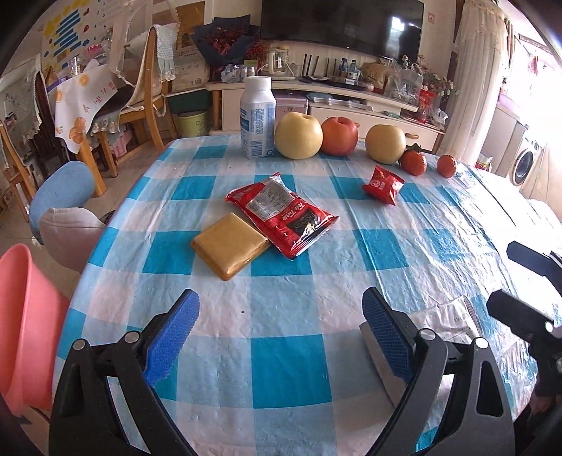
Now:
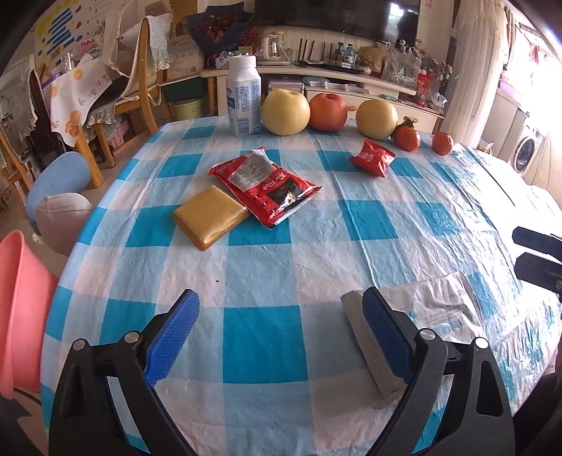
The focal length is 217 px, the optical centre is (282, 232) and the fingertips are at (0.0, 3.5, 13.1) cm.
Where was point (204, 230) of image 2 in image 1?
[227, 261]
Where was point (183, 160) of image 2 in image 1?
[196, 181]
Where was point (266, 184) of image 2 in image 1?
[285, 214]
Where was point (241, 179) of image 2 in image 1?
[260, 207]
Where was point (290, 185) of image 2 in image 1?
[309, 215]
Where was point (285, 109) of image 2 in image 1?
[299, 134]
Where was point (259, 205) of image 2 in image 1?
[279, 236]
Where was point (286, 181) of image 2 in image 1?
[305, 212]
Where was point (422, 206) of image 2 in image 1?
[430, 233]
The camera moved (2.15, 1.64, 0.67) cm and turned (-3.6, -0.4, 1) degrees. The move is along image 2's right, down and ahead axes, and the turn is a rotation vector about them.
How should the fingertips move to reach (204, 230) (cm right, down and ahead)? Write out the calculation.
In image 1: (227, 261)
Lens distortion: too large to triangulate
Depth by eye ≈ 18.4 cm
Right of the camera ≈ -6.9 cm
Down from the camera ≈ -0.1 cm
From the fingertips = (right, down, depth) - fingertips = (-6.9, -0.1, 18.4) - (0.0, 3.5, 13.1) = (-6.9, -3.6, 5.3) cm
Between the fingers? no
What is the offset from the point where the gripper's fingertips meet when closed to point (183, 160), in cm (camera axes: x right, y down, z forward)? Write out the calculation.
In image 1: (196, 181)
Lens distortion: too large to triangulate
Depth by eye ≈ 27.8 cm
Right of the camera ≈ -14.4 cm
Down from the camera ≈ -10.5 cm
From the fingertips = (right, down, depth) - fingertips = (-14.4, -10.5, 27.8) - (0.0, 3.5, 13.1) = (-14.4, -14.0, 14.7) cm
Between the fingers? no
